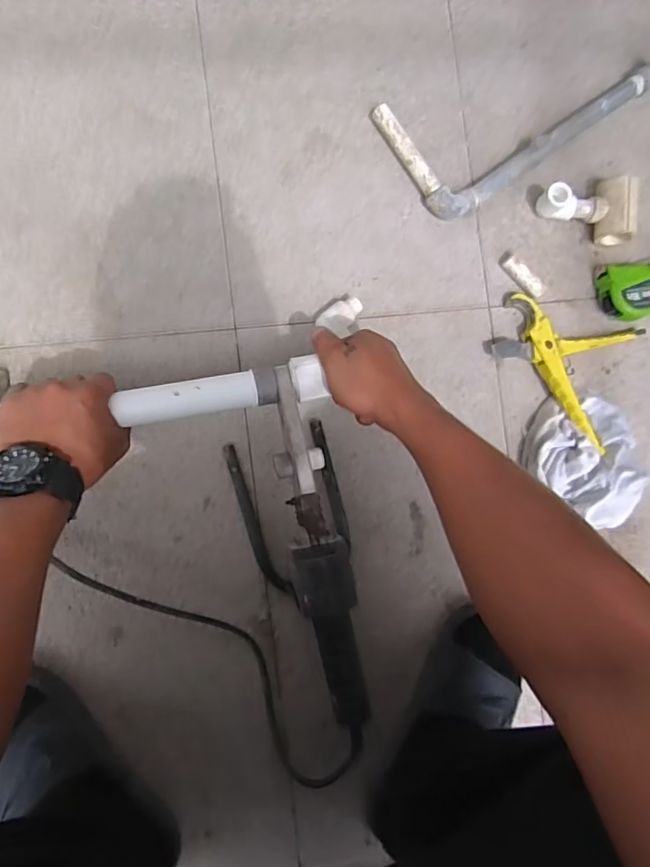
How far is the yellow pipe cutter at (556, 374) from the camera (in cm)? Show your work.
Edge pixels: (506, 294), (638, 338)
Real size parallel to the image plane ~ 16.1 cm
Size in pixels = sqrt((638 - 506)**2 + (338 - 294)**2) = 139 px
Focal length ~ 540 px
Distance = focal length * real size / size in pixels = 540 * 16.1 / 139 = 62.5 cm
